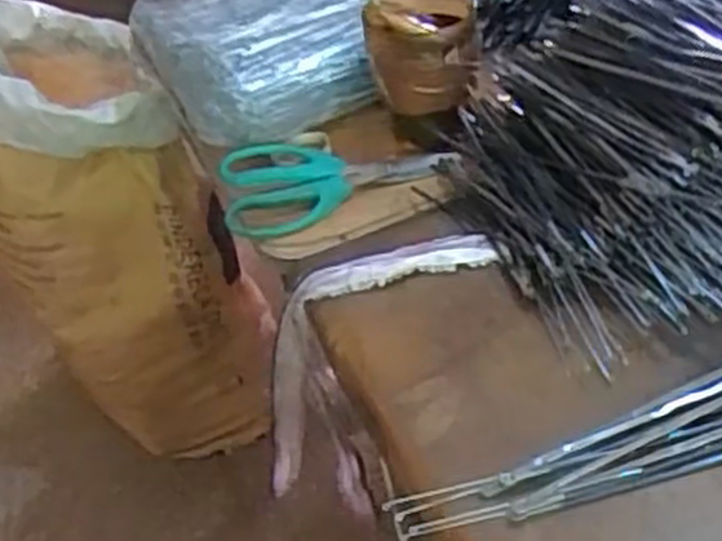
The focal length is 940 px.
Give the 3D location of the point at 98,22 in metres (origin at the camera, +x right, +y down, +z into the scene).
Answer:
(-0.309, -0.294, 1.182)

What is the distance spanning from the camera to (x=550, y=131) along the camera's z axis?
650 millimetres

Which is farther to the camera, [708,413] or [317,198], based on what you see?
[317,198]

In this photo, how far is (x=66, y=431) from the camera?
1445 mm

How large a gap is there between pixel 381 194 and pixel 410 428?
23.4cm

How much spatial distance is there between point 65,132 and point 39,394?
61.3cm

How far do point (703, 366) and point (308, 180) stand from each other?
33.1 centimetres

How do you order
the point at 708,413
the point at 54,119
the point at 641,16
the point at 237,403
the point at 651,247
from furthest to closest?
the point at 237,403
the point at 54,119
the point at 641,16
the point at 651,247
the point at 708,413

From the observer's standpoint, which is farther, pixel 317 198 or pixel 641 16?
pixel 317 198

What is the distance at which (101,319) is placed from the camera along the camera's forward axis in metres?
1.19

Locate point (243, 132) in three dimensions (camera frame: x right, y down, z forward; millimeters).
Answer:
(-88, -105, 743)

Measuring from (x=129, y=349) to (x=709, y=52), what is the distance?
32.92 inches

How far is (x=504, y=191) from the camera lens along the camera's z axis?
2.196 ft

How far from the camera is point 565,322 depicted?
23.10 inches

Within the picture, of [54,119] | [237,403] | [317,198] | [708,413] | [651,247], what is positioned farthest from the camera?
[237,403]

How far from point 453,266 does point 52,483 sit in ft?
3.22

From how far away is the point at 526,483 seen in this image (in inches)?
19.52

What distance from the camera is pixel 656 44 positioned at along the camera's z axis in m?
0.62

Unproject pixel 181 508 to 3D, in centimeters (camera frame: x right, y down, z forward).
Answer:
(-24.9, 33.4, 132.3)

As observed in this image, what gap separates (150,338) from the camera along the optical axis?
120.6 cm

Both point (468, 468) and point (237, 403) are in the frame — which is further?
point (237, 403)

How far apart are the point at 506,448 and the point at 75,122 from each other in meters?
0.68

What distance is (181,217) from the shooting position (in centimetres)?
112.3
